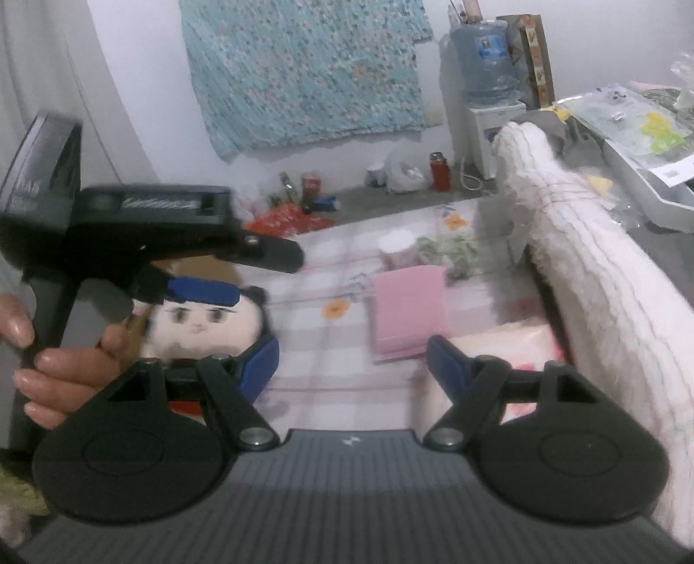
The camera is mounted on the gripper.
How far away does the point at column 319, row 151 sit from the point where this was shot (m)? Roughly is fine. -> Approx. 1.7m.
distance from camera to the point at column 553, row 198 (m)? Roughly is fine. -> Approx. 0.3m.
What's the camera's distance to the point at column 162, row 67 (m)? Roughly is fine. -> Approx. 1.3m.
